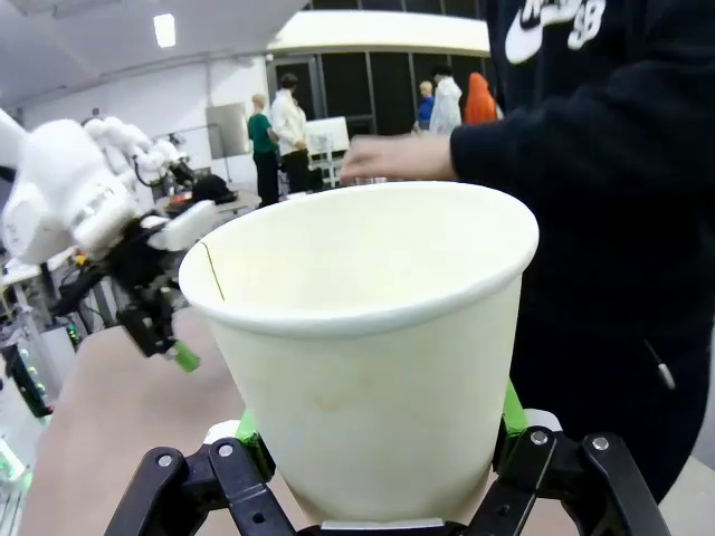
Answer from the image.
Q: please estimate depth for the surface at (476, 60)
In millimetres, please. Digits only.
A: 6901
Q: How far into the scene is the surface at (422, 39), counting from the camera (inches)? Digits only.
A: 244.8
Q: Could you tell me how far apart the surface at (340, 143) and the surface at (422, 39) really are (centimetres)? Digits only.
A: 297.7
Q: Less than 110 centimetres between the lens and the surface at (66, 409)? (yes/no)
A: Yes.
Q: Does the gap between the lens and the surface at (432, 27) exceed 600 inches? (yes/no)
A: No.
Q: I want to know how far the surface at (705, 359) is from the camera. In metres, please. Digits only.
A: 0.318
